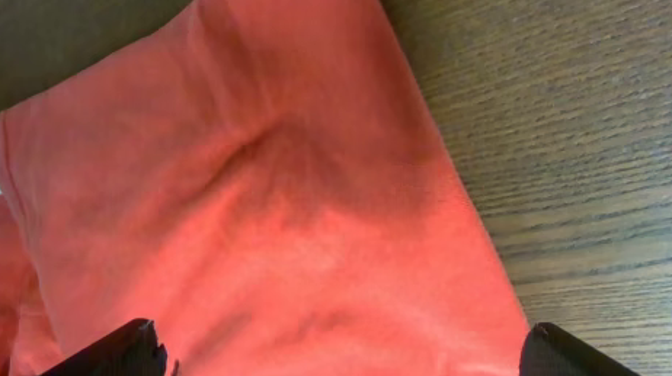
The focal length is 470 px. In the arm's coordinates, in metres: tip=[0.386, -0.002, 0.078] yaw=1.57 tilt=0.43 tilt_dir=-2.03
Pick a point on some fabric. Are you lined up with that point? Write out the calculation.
Fabric: pixel (233, 196)
Going straight down, the gripper lands at: (430, 216)
Offset right in the image ≈ -0.080 m
Offset up in the image ≈ -0.001 m
Image right, in the arm's axes = (cos(yaw), sin(yaw)) = (cos(1.57), sin(1.57)) = (0.001, 1.000)
Image up, in the arm's axes = (-sin(yaw), cos(yaw)) = (-1.000, 0.001)
Move = offset right × image right + offset up × image up = -0.080 × (0.001, 1.000) + (-0.001) × (-1.000, 0.001) = (0.001, -0.080) m
Target = tip + move = (0.386, -0.002) + (0.001, -0.080) = (0.387, -0.082) m
Distance to move = √(0.001² + (-0.080)²) = 0.080 m
Lined up (within 0.02 m)? 0.080 ≥ 0.02, so no
